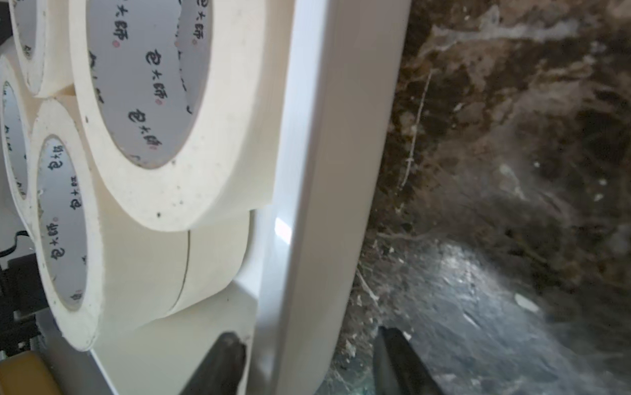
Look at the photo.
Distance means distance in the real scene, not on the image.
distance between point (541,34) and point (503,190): 2in.
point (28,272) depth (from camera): 16in.
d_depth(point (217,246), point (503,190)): 2in.
